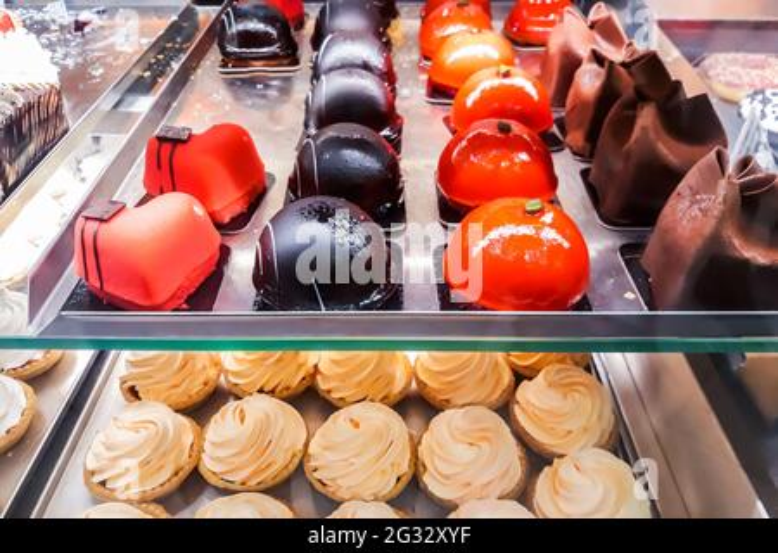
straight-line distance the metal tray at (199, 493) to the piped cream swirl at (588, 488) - 237 mm
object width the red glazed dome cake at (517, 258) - 79 mm
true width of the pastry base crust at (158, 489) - 66 mm
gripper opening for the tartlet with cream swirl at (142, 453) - 77 mm
